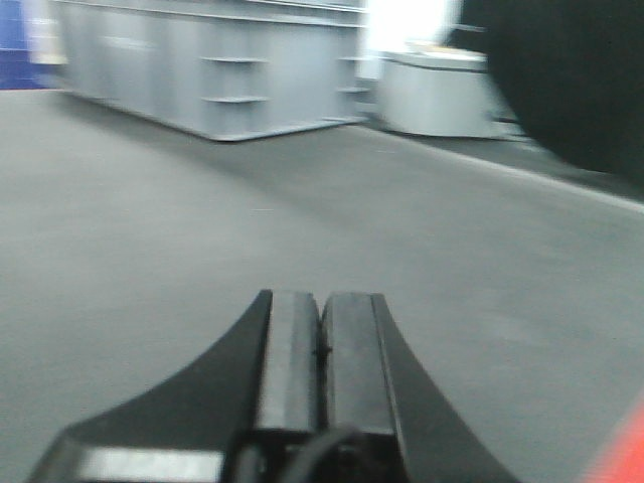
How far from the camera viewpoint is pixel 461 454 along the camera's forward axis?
6.4 centimetres

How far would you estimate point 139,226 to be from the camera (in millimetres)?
493

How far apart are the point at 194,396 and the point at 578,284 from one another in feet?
1.537

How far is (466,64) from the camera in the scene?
3.201 feet

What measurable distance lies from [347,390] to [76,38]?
990 mm

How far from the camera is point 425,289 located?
0.425 m

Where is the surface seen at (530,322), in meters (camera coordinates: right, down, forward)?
(0.172, 0.080, 0.391)

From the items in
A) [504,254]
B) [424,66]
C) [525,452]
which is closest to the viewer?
[525,452]

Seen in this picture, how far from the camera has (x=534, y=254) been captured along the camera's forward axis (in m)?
0.514

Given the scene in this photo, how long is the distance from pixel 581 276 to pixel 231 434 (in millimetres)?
491

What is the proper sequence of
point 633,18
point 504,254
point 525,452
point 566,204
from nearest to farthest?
point 525,452
point 504,254
point 566,204
point 633,18

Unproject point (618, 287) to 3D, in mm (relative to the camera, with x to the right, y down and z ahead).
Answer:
(282, 61, 459)

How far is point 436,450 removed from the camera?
6.4 cm

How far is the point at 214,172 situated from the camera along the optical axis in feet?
2.217

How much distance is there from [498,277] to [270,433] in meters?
0.426

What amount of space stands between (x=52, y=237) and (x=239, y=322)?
415mm

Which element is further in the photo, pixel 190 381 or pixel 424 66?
pixel 424 66

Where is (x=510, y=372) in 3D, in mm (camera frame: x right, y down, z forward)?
(132, 101, 331)

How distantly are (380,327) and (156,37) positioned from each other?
82.3 centimetres

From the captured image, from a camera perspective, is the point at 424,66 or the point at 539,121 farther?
the point at 424,66

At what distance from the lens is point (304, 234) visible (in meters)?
0.510

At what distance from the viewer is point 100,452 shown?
57 mm

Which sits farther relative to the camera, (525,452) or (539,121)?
(539,121)
